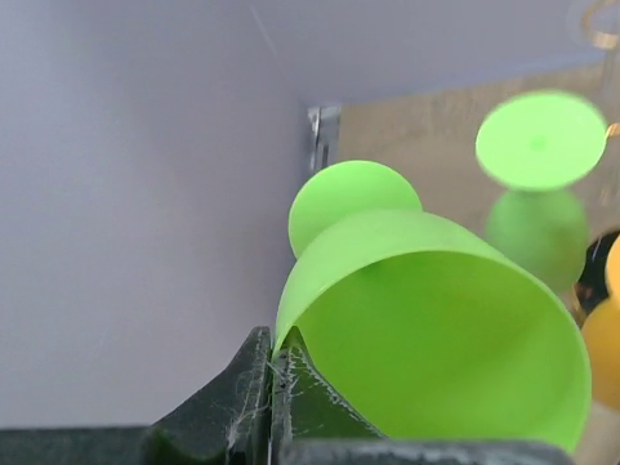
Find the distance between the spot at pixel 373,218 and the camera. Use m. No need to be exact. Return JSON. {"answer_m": 0.16}
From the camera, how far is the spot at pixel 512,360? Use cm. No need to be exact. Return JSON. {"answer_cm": 16}
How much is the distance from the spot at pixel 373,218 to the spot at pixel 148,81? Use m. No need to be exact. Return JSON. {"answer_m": 0.36}
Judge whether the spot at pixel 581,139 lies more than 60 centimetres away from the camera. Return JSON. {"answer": false}
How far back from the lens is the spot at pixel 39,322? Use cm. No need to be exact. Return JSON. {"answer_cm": 32}
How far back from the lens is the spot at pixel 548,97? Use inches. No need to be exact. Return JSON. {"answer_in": 13}
